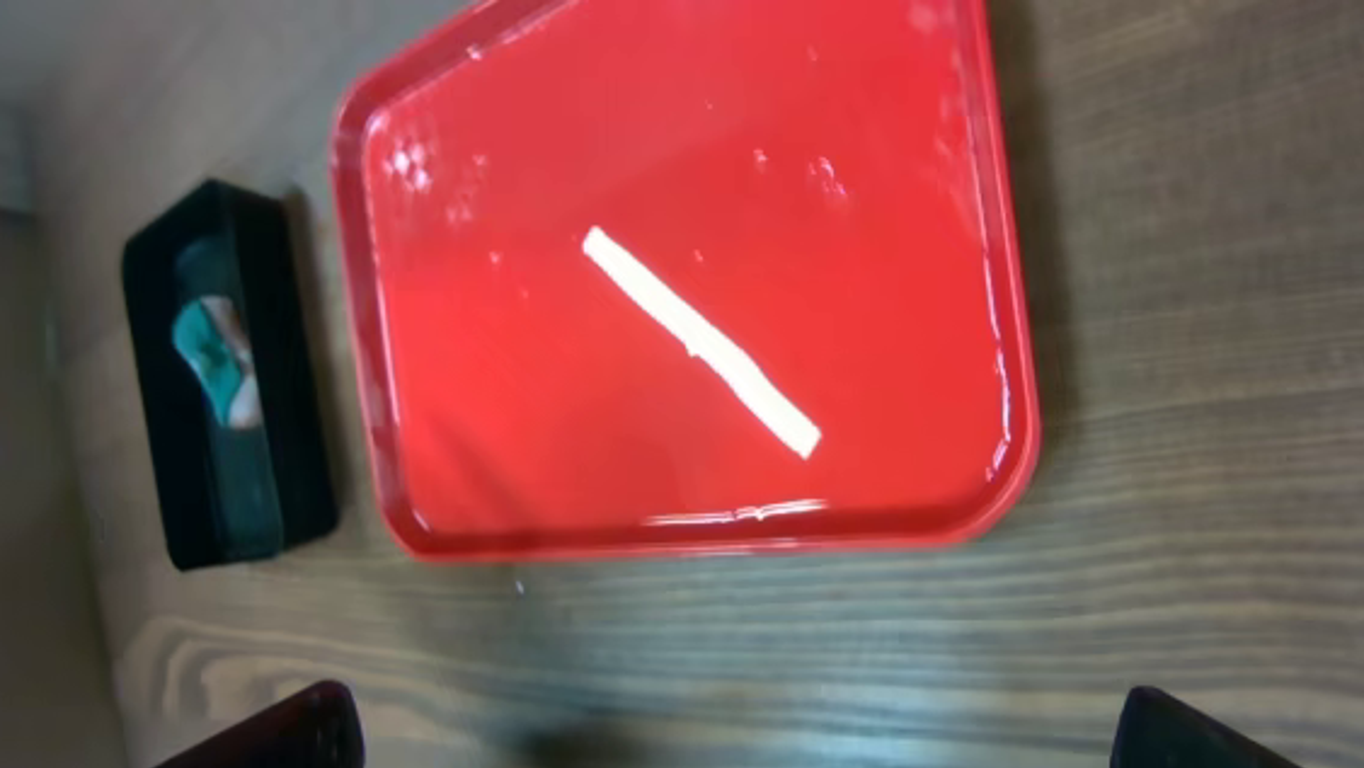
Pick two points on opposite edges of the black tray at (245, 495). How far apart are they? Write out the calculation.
Real span ≈ 27.8 cm
Edge pixels: (194, 192), (256, 557)
Span in the image = √((256 - 194)² + (557 - 192)²) = 370 px
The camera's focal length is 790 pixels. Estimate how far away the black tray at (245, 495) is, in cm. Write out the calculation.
Depth = focal length · real span / span in the image = 790 · 27.8 / 370 = 59.4 cm
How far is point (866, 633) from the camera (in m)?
0.34
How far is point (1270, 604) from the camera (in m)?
0.26
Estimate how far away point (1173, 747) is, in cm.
8.2
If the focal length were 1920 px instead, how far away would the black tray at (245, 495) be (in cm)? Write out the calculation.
Depth = focal length · real span / span in the image = 1920 · 27.8 / 370 = 144.3 cm
